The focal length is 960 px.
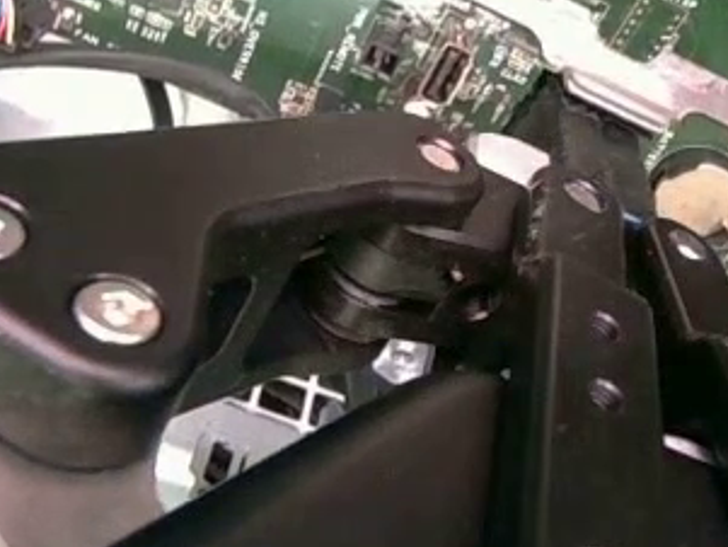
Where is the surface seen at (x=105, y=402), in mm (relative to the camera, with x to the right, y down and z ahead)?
(-17, 9, 70)

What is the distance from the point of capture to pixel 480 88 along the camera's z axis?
201 mm

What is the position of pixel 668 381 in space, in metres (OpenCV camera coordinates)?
(0.034, 0.012, 0.106)

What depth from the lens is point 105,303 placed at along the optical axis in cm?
7.4

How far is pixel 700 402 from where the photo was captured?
97 mm

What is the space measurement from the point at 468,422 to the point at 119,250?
0.03m

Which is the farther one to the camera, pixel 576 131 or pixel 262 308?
pixel 576 131

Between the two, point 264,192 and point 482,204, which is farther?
point 482,204

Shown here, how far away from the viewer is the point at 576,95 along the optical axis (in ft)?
0.52

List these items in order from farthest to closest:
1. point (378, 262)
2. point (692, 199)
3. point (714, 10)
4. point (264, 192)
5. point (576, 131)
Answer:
point (692, 199), point (714, 10), point (576, 131), point (378, 262), point (264, 192)

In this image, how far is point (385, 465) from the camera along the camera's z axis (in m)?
0.07

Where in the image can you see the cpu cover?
[622,56]

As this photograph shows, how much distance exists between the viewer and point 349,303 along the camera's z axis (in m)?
0.12

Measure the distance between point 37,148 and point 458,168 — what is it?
0.172ft

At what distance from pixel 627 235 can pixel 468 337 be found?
0.03 metres

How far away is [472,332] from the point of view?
0.11 meters

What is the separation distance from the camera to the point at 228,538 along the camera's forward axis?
65 millimetres
